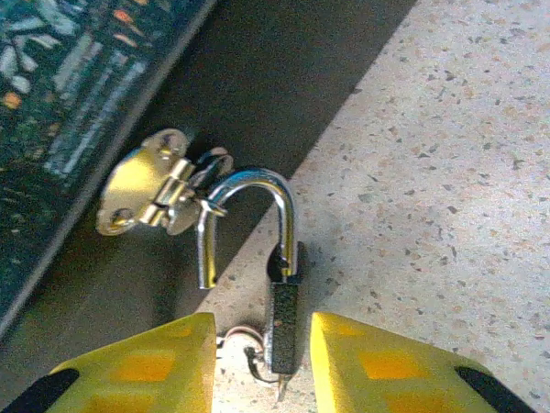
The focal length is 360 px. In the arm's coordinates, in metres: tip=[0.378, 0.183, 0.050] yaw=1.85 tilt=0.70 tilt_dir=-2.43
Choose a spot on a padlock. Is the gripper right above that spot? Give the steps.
Padlock: pixel (282, 315)
Going straight down, the gripper lands at: (282, 319)
Offset right in the image: about 0.000 m
Offset up in the image: about 0.001 m
Image right, in the arm's axes = (cos(yaw), sin(yaw)) = (cos(1.85), sin(1.85)) = (-0.276, 0.961)
Image up, in the arm's axes = (-sin(yaw), cos(yaw)) = (-0.961, -0.276)
Move = offset right * image right + offset up * image up = 0.000 * (-0.276, 0.961) + 0.001 * (-0.961, -0.276) = (-0.001, 0.000) m
Goal = tip + move = (0.378, 0.183) + (-0.001, 0.000) = (0.377, 0.183) m
Length of the move = sqrt((-0.001)^2 + 0.000^2) = 0.001 m
Lined up (within 0.02 m)? 0.001 < 0.02, so yes
